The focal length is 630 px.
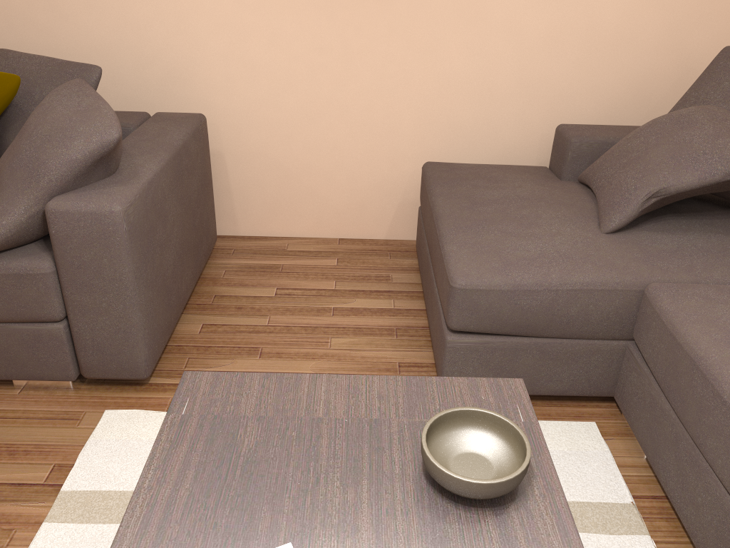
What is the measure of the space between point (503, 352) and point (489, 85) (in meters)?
1.61

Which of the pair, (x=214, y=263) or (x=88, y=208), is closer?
(x=88, y=208)

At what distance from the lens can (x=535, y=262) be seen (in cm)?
220

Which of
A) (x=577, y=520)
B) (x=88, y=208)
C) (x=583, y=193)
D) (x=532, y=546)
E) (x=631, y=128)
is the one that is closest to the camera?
(x=532, y=546)

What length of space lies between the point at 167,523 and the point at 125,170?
4.97 ft

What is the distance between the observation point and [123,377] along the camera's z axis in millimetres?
2337

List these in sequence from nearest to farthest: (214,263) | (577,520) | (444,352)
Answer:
(577,520), (444,352), (214,263)

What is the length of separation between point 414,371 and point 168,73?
6.49ft

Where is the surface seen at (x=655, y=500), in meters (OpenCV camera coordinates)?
(0.91, 0.71, 1.99)

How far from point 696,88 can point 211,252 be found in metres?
2.49

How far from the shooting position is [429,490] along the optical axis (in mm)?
1266

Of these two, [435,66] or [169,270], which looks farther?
[435,66]

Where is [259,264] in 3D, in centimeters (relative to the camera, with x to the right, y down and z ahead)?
(-56, -5, 334)

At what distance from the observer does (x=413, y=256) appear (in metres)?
3.48

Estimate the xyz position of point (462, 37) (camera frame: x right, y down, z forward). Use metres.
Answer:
(0.48, -1.18, 3.15)

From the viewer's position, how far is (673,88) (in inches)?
129

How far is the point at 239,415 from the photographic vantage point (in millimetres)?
1448

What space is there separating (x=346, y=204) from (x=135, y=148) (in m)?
1.30

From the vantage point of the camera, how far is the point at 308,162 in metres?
3.45

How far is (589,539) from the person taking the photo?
72.5 inches

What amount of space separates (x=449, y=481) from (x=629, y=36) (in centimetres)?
276

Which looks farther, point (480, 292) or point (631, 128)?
point (631, 128)

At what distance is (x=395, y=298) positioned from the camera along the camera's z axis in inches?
121
